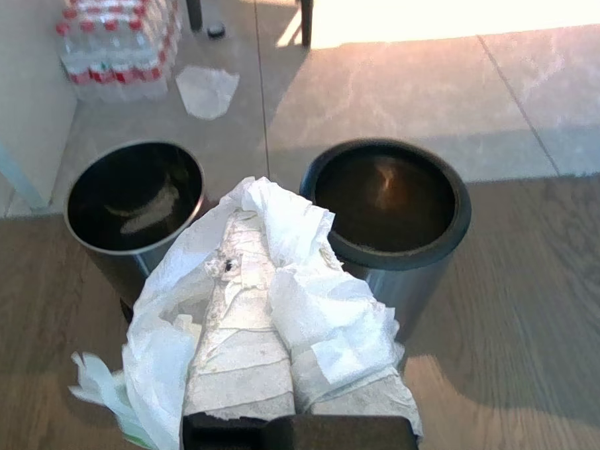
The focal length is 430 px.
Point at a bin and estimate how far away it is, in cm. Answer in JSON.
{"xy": [393, 192], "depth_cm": 60.2}
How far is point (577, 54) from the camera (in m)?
1.087
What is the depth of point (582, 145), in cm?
92.5
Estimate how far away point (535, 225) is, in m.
0.830
